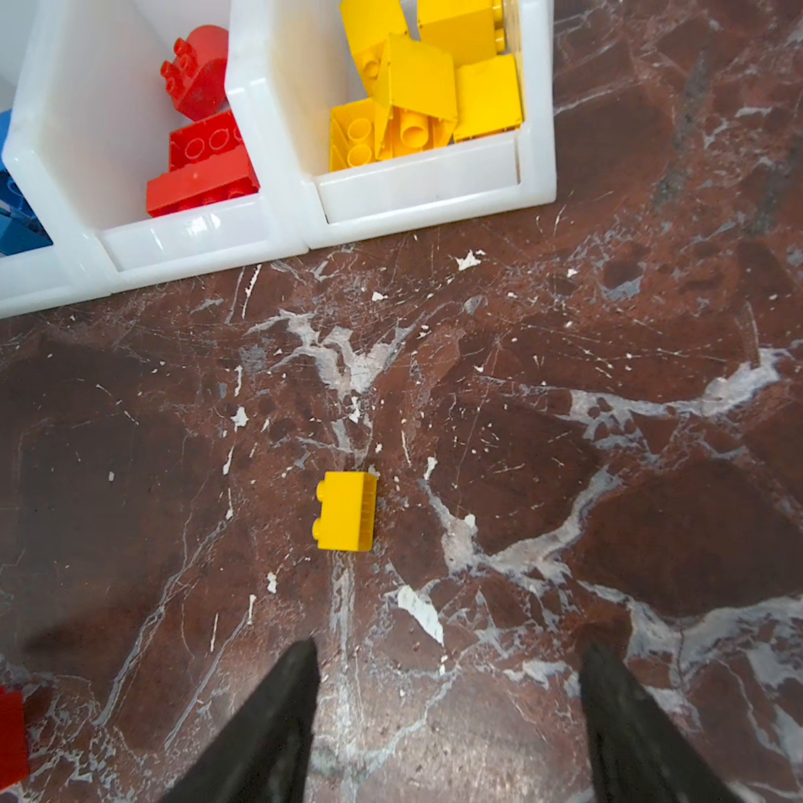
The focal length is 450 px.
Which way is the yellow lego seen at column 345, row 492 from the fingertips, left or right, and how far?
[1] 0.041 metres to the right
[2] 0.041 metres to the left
2
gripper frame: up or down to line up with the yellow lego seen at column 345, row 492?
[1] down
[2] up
1
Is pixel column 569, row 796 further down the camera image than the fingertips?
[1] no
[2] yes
2
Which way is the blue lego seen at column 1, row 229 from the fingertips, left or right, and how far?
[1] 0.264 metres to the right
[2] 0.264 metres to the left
2
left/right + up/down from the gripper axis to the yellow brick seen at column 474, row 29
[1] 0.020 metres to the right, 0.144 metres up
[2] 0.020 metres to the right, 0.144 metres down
1
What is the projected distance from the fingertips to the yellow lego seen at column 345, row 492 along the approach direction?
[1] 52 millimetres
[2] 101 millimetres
2
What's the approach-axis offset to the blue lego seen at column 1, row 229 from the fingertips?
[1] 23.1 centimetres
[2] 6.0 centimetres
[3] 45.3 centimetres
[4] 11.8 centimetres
1
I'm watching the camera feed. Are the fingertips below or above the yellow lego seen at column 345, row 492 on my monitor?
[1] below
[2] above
1
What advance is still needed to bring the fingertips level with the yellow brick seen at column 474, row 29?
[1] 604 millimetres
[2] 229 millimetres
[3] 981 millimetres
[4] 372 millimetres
2
